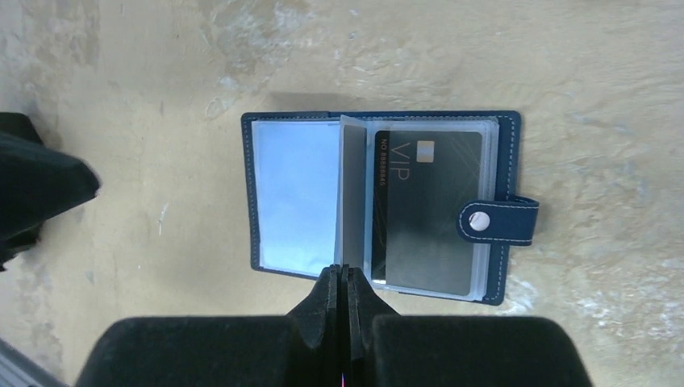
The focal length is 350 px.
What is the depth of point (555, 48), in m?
0.163
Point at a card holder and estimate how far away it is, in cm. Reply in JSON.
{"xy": [307, 183], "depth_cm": 20.6}
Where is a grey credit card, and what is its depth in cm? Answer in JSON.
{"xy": [428, 161], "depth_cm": 18.2}
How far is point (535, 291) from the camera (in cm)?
18.4
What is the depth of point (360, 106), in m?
0.212
